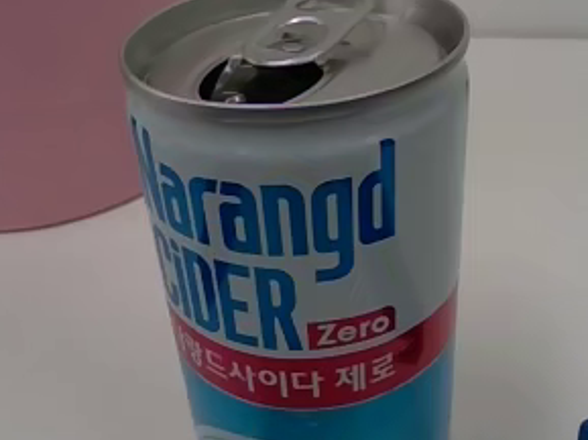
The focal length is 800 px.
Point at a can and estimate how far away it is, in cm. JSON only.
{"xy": [304, 190], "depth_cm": 10.6}
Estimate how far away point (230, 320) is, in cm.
12.2
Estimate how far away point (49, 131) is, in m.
0.303
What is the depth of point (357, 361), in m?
0.124
